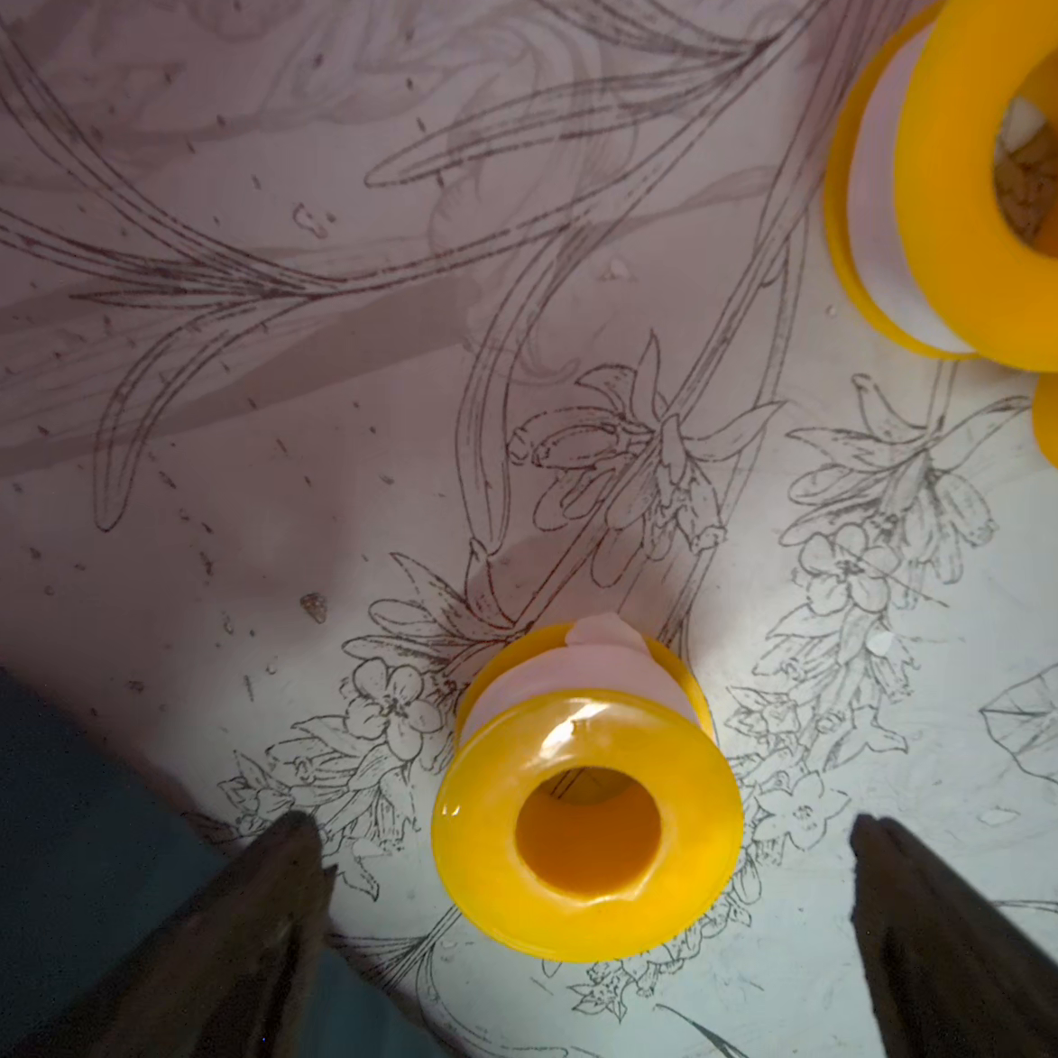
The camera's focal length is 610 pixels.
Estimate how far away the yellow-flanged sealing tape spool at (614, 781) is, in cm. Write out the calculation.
Actual span: about 5.4 cm
Endpoints: (433, 848), (715, 745)
Apparent span = sqrt((715 - 433)^2 + (848 - 745)^2) = 300 px
Depth = focal length * actual span / apparent span = 610 * 5.4 / 300 = 11.0 cm
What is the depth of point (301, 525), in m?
0.120
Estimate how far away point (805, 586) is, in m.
0.127
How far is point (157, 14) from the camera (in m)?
0.097
